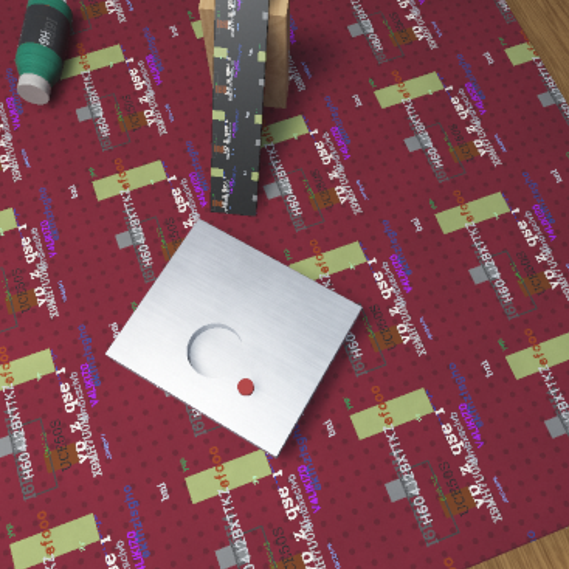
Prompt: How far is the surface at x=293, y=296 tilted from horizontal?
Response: 0°

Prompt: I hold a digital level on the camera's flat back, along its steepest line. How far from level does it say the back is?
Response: 21°

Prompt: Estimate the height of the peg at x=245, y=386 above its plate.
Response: 9 millimetres

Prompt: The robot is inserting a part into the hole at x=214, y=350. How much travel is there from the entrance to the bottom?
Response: 15 millimetres

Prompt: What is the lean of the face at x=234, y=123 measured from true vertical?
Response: 47°

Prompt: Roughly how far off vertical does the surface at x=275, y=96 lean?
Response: 0°

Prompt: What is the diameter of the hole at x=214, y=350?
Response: 48 millimetres

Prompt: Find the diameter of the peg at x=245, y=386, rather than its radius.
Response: 14 millimetres

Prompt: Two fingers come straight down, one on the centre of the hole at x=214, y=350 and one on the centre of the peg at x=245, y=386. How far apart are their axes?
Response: 43 millimetres

